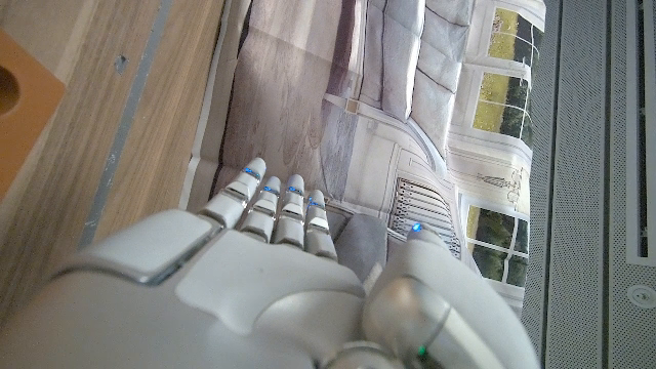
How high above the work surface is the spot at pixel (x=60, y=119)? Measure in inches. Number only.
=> 0.0
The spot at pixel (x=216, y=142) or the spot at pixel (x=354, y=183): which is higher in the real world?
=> spot at pixel (x=354, y=183)
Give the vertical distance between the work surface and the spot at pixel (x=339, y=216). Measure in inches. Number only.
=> 11.6
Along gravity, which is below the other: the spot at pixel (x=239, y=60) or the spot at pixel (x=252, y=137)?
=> spot at pixel (x=239, y=60)
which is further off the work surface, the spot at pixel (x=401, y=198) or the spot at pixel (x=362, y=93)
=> spot at pixel (x=401, y=198)
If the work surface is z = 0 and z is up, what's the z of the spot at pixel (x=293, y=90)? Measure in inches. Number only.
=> 6.1
